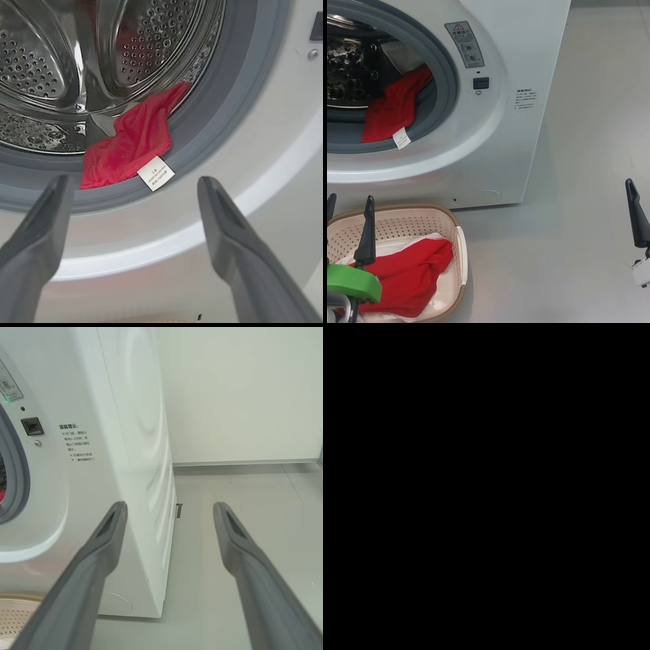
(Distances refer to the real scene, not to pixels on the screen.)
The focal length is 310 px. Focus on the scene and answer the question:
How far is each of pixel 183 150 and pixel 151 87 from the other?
13.90 inches

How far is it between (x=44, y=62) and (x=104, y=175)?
348mm

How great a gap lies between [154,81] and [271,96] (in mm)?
378

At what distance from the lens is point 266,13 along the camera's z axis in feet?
0.739

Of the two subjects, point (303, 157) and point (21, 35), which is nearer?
point (303, 157)

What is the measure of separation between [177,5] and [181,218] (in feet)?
1.311

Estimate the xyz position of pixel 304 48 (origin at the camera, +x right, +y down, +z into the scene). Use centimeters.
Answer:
(11.2, -8.9, 24.8)

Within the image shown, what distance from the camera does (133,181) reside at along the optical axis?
1.006 feet

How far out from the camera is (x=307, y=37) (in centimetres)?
24.3

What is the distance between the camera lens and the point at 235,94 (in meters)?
0.264

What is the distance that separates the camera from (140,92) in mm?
619

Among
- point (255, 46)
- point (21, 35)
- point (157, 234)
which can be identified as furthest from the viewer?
point (21, 35)

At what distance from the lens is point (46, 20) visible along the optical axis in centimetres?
50.1

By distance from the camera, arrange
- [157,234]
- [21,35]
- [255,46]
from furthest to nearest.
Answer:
[21,35], [157,234], [255,46]

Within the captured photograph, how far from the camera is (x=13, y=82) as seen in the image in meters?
0.552

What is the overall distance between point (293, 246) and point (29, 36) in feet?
1.687

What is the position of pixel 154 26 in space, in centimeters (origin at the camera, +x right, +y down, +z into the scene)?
(-1.3, -24.5, 56.4)

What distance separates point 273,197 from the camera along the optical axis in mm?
329

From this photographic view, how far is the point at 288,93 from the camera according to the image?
0.883ft

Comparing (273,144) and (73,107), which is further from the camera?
(73,107)

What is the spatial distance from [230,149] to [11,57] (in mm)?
437

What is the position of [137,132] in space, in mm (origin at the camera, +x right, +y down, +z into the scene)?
(-25, -30, 329)

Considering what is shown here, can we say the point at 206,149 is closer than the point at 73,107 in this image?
Yes
